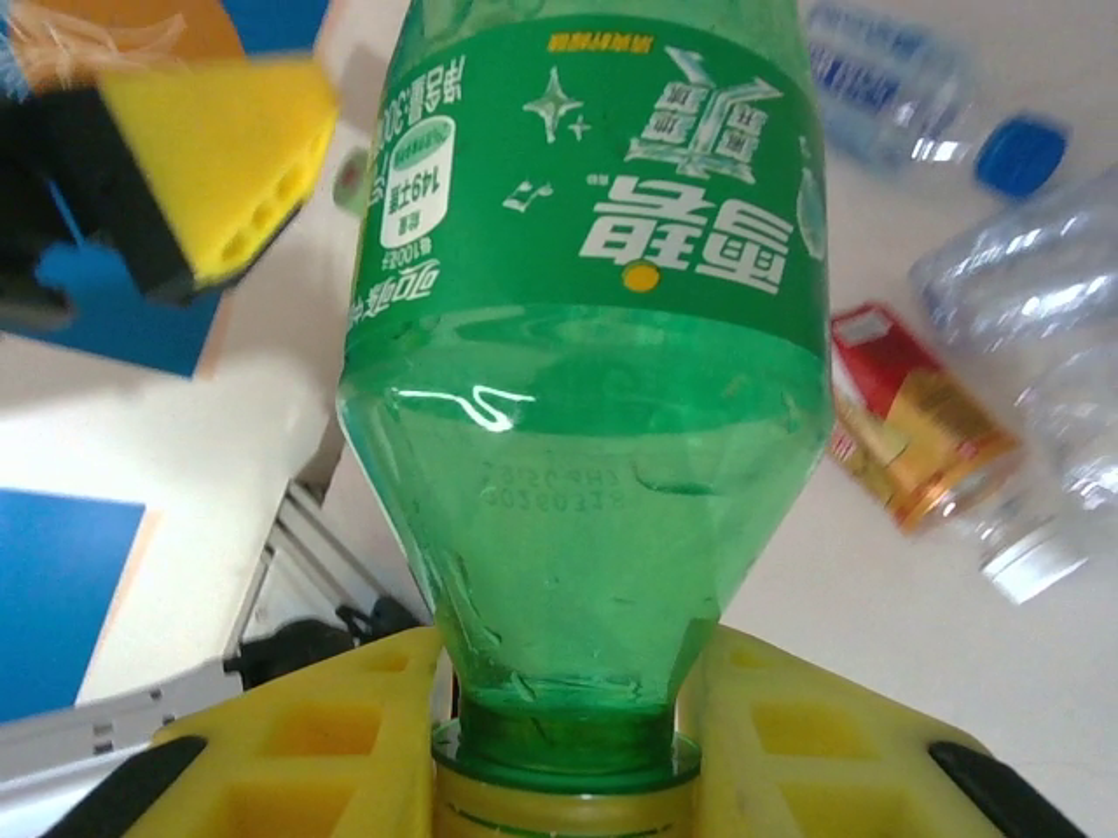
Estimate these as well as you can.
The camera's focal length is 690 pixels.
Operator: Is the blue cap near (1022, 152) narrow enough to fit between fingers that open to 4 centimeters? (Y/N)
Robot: Y
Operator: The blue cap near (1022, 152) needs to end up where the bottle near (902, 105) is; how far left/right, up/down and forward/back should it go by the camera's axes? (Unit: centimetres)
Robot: 3.6 centimeters left; 3.2 centimeters up; 2.8 centimeters forward
